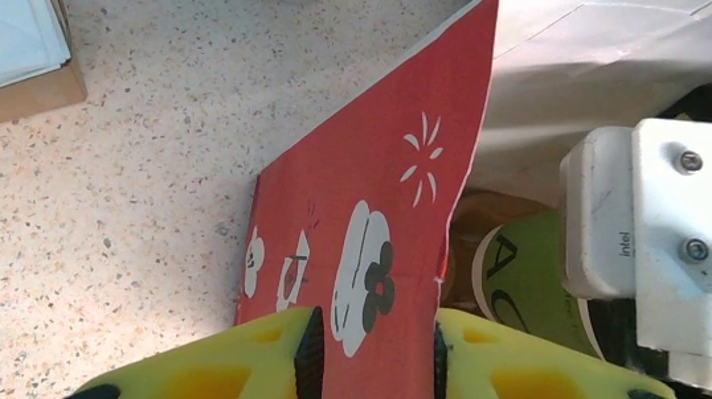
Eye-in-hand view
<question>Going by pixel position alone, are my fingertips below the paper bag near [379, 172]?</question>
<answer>yes</answer>
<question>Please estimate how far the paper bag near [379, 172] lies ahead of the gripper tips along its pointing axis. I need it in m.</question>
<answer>0.043</answer>
